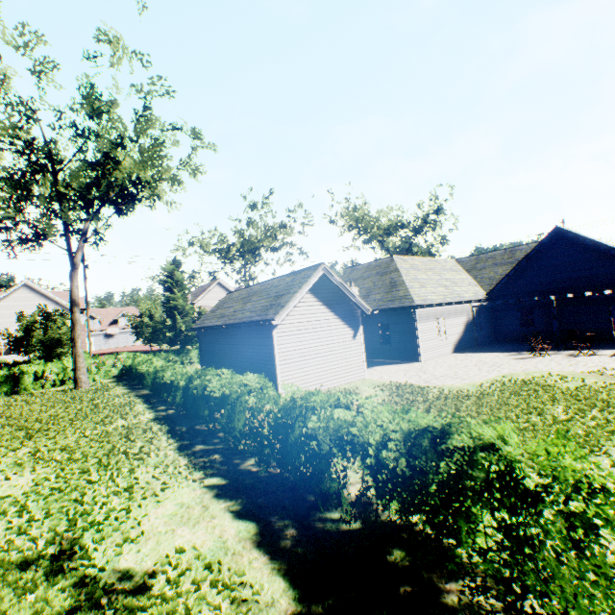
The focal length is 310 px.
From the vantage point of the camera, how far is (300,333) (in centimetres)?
1355

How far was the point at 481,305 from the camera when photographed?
2214 cm

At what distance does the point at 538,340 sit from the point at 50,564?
20.2 meters

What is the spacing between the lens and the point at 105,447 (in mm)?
8312

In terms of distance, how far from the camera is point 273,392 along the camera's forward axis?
283 inches

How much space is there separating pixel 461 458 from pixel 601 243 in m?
23.3

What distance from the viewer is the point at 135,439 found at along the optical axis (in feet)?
29.5

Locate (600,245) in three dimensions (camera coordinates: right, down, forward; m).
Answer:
(18.06, -3.83, 18.98)

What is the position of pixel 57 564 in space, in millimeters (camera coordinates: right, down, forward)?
(-3266, 3354, 4012)

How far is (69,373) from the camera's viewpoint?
23688 millimetres

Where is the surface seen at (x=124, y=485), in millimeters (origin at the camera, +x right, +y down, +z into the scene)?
(-3607, 3512, 6059)

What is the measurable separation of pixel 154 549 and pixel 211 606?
1.46m

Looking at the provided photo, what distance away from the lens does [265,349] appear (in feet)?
43.9

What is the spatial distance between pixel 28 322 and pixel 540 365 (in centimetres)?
4516

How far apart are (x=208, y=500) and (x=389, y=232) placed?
157 ft

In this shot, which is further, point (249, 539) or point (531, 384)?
point (531, 384)

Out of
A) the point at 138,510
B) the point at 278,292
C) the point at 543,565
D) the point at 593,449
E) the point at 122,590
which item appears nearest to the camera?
the point at 543,565

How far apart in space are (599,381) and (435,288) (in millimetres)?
11844

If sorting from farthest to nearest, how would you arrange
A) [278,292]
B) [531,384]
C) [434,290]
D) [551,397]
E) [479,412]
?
1. [434,290]
2. [278,292]
3. [531,384]
4. [551,397]
5. [479,412]

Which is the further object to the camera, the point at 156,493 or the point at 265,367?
the point at 265,367

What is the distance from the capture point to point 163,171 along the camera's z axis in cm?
2519

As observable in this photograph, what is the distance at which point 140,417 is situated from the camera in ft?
38.1

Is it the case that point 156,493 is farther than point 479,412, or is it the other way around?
point 479,412
